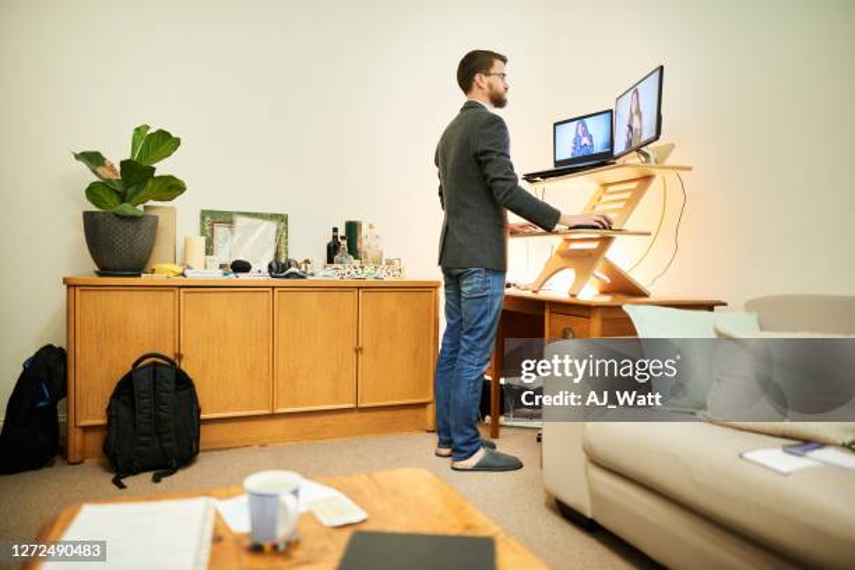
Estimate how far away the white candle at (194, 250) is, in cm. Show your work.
Endpoints: (194, 235), (194, 269)
Actual size ≈ 16.6 cm
Size in the image = 269 − 235 = 34 px
Focal length ≈ 600 px
Distance from the camera = focal length × actual size / size in the image = 600 × 16.6 / 34 = 292.9 cm
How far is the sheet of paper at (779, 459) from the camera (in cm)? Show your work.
Endpoints: (740, 454), (818, 464)
Actual size ≈ 18.1 cm
Size in the image = √((818 − 740)² + (464 − 454)²) = 79 px
Distance from the camera = focal length × actual size / size in the image = 600 × 18.1 / 79 = 137.5 cm
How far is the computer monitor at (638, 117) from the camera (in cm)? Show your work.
Endpoints: (663, 65), (615, 158)
Actual size ≈ 44.7 cm
Size in the image = √((663 − 615)² + (158 − 65)²) = 105 px
Distance from the camera = focal length × actual size / size in the image = 600 × 44.7 / 105 = 255.4 cm
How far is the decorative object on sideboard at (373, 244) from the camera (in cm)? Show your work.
Endpoints: (371, 223), (373, 265)
Actual size ≈ 23.4 cm
Size in the image = √((373 − 371)² + (265 − 223)²) = 42 px
Distance from the camera = focal length × actual size / size in the image = 600 × 23.4 / 42 = 334.3 cm
